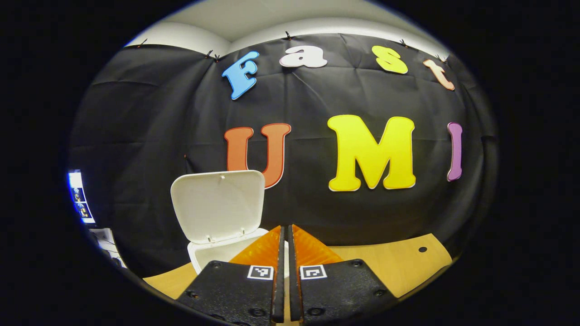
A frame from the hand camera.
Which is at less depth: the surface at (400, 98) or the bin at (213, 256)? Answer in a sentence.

The bin at (213, 256) is nearer the lens.

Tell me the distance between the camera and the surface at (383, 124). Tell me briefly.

Around 17 in.

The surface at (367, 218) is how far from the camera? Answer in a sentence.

It's roughly 18 in from the lens.

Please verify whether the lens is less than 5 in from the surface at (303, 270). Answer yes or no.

Yes.

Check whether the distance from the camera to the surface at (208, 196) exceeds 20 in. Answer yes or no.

No.

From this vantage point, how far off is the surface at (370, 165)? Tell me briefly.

Roughly 18 in from the viewpoint.

